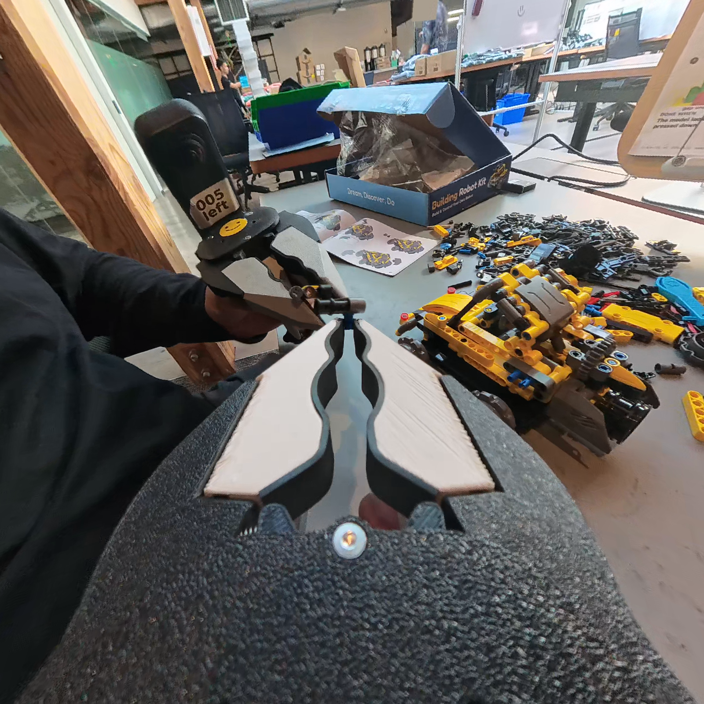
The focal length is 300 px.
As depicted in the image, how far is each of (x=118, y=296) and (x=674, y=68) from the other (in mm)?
718

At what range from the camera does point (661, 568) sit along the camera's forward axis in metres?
0.154

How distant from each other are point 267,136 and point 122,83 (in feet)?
19.020

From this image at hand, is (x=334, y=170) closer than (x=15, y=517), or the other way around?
(x=15, y=517)

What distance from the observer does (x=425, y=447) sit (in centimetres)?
7.3

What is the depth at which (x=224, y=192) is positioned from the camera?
240mm

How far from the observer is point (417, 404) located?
0.284 ft

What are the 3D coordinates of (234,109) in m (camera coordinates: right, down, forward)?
(-1.236, -2.555, 3.116)

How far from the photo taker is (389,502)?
0.075 m

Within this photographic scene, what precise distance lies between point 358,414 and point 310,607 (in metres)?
0.209

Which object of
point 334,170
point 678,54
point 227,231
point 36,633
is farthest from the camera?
point 334,170

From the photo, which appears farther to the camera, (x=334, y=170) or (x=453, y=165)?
(x=334, y=170)

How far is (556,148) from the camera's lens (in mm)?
2671

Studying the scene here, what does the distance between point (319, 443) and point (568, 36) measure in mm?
6554

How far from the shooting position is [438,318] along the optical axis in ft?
0.798

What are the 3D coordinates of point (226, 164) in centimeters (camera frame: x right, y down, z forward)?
(-122.6, -183.2, 288.5)

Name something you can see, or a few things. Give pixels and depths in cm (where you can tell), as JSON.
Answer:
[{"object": "open blue box", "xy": [419, 190], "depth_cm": 51.5}, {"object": "booklet", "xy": [373, 247], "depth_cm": 47.9}, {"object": "half-built yellow vehicle model", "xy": [514, 343], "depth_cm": 20.0}, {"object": "blue pin", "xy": [347, 322]}]

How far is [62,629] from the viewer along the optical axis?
15.0 centimetres
